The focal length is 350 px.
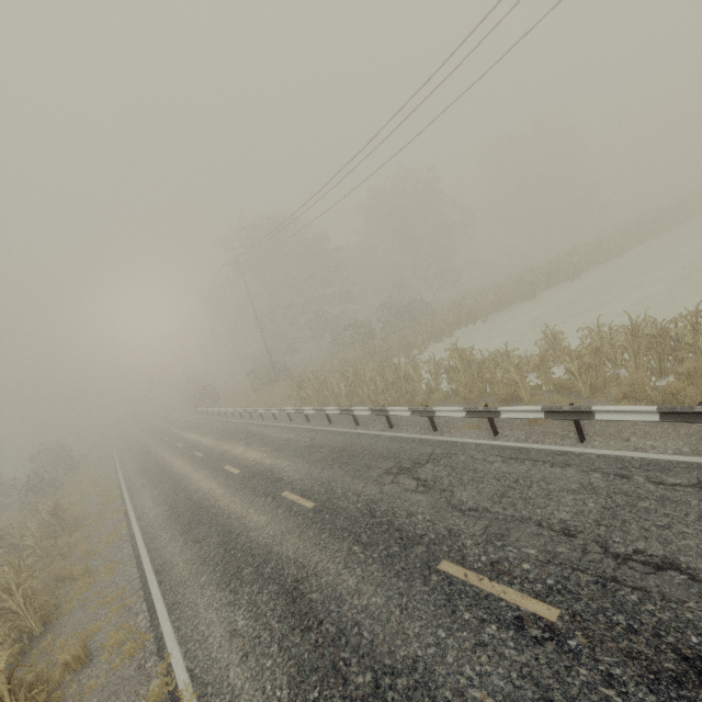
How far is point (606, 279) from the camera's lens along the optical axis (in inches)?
916

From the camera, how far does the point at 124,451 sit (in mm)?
31797

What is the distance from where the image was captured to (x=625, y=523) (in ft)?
16.2

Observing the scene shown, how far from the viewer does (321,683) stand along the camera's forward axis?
14.9ft

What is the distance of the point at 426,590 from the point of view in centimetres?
519

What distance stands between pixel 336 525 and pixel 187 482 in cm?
1022

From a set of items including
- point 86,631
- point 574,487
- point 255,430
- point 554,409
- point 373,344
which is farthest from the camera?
point 373,344

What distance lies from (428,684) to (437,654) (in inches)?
13.4

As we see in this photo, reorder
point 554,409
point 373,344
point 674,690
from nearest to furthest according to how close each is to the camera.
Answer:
1. point 674,690
2. point 554,409
3. point 373,344

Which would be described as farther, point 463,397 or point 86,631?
point 463,397

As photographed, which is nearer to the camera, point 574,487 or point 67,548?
point 574,487

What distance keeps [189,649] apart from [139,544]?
21.3 ft

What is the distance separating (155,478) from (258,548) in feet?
42.1

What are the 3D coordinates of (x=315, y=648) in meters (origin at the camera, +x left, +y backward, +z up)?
(0.51, -5.06, -4.30)

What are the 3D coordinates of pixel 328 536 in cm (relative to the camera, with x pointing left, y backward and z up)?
(47, -738, -391)

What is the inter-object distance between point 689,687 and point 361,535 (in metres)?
4.81

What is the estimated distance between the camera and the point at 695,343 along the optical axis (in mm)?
7617

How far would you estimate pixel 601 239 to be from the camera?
27.8 meters

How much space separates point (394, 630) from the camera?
4812 mm

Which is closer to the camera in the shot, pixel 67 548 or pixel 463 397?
pixel 463 397

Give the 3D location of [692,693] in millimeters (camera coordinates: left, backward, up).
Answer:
(-3013, -3096, -3023)
